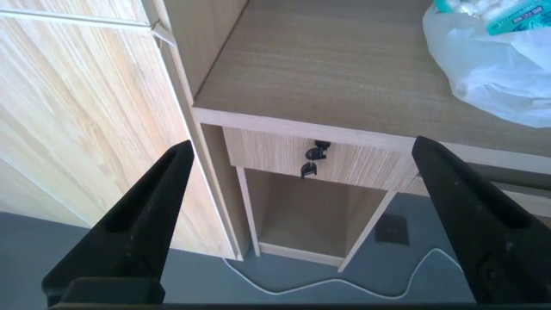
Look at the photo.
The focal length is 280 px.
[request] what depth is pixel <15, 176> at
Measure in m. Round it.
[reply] 0.65 metres
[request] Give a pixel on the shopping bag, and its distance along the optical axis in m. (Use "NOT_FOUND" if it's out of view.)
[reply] <491, 69>, 0.28 metres
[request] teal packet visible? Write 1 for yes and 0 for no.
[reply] 1
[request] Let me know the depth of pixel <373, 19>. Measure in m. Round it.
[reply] 0.47 metres
